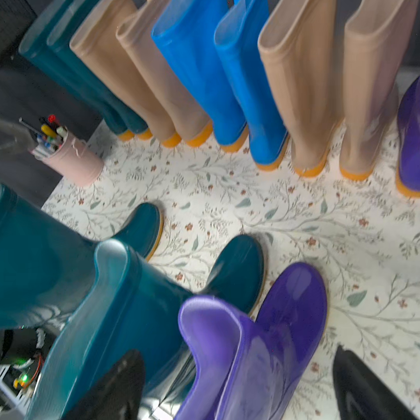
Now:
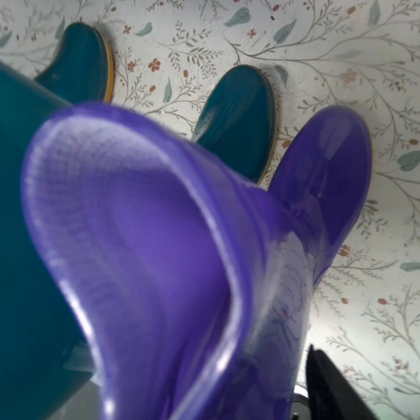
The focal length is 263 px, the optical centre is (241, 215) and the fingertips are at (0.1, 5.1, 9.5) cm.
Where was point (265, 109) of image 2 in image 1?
[257, 261]
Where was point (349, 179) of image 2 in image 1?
[310, 311]
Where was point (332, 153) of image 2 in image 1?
[298, 295]
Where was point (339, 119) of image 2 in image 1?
[302, 272]
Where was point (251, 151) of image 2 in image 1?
[248, 287]
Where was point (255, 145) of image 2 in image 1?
[250, 284]
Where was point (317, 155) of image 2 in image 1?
[288, 296]
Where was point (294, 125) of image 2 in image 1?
[277, 270]
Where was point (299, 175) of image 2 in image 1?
[277, 307]
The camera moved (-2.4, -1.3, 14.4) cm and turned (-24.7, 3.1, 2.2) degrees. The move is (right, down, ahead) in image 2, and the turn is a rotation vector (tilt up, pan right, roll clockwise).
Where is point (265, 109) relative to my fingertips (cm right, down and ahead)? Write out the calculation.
In image 1: (257, 261)
Lens distortion: small, but non-square pixels can throw off triangulation
Depth by eye ≈ 27.1 cm
Right of the camera ≈ 2.4 cm
Down from the camera ≈ -10.1 cm
Offset = (right, down, depth) - fingertips = (2.4, -10.1, 27.1) - (0.1, 5.1, 9.5) = (2.3, -15.2, 17.6) cm
Between the fingers? no
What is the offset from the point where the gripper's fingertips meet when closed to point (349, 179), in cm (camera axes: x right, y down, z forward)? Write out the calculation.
In image 1: (310, 311)
Lens distortion: small
Without the rotation = (310, 311) rotated by (24.7, -3.1, -2.2) degrees = (293, 191)
Parallax in x = 293 - 349 = -56 px
Pixels from centre = 293 - 241 = 52 px
Depth = (focal length * move right - pixels from centre * move ahead) / parallax = (263 * (-2.4) - 52 * 14.4) / (-56) = (-631.2 - 748.8) / (-56) = -1380 / (-56) = 24.6 cm
Right of the camera ≈ 10.1 cm
Down from the camera ≈ -3.1 cm
Offset = (right, down, depth) - fingertips = (10.1, -3.1, 24.6) - (0.1, 5.1, 9.5) = (10.0, -8.2, 15.1) cm
Between the fingers? no
